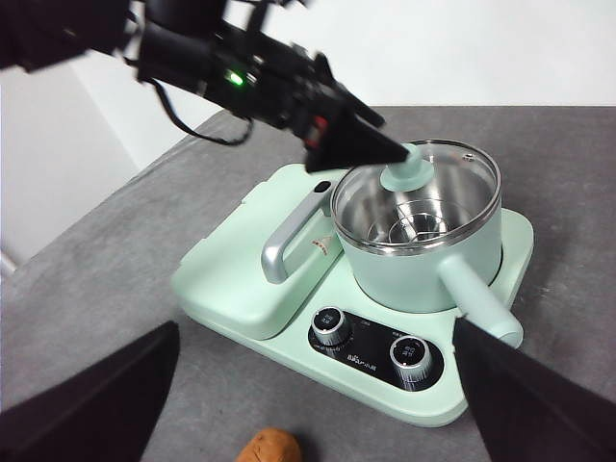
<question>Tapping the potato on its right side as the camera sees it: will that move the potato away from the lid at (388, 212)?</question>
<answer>yes</answer>
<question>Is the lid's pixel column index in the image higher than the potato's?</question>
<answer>yes</answer>
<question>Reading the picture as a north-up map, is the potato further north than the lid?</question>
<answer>no</answer>
